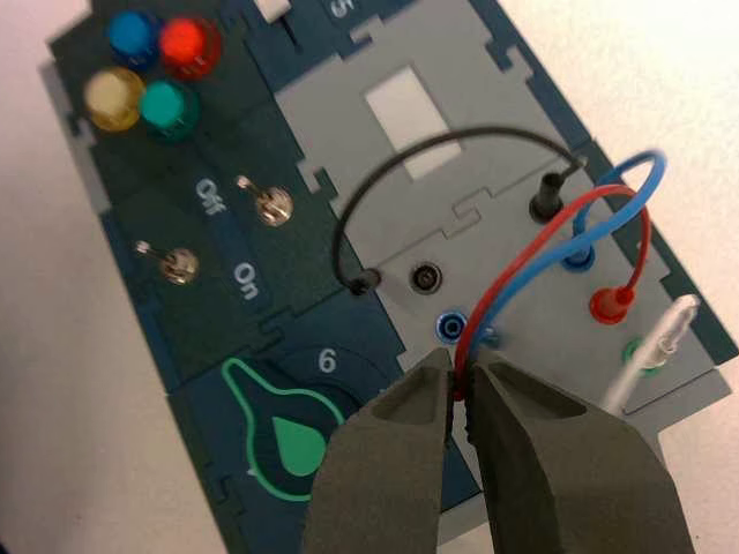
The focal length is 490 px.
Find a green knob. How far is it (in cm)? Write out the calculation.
Position in the image: (168, 107)
Edge pixels: (142, 96), (196, 123)
Apparent span = sqrt((196 - 142)**2 + (123 - 96)**2) = 60 px
Physical span ~ 2.8 cm
Depth = focal length * physical span / apparent span = 490 * 2.8 / 60 = 22.9 cm
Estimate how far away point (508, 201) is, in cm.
19.7
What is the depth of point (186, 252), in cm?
22.3
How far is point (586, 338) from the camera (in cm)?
18.3
